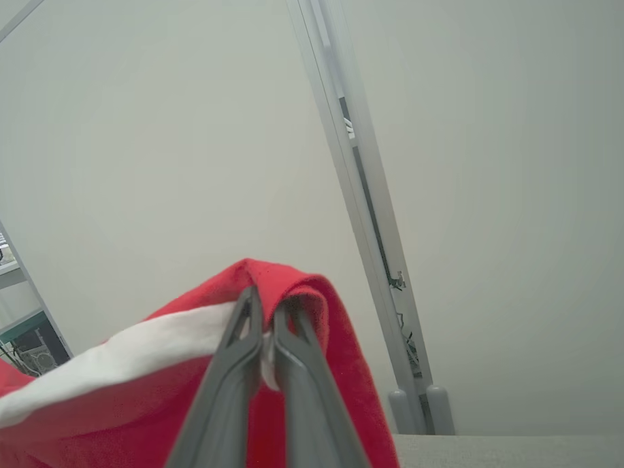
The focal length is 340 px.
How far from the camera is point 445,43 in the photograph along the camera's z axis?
51.8cm

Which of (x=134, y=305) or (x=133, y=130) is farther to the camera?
(x=134, y=305)

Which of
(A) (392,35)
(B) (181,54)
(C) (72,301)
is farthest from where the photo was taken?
(C) (72,301)

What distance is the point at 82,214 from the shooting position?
2.504 feet

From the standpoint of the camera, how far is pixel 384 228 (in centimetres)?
62.9

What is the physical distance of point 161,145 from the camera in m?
0.669

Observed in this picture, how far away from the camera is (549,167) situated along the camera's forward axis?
53.4 cm

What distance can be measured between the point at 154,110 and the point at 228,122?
168 millimetres

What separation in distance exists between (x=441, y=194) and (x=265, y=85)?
0.356 meters

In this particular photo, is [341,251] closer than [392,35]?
No

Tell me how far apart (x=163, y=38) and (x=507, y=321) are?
80.9 centimetres

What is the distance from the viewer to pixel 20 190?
79.2cm

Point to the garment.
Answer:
(137, 402)

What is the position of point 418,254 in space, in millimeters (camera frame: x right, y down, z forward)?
(186, 36, 625)

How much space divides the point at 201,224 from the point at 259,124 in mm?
245

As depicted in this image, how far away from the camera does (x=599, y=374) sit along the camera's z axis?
601mm

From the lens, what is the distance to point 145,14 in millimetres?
601

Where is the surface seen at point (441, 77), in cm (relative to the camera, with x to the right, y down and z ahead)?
(19.4, -23.5, 53.3)
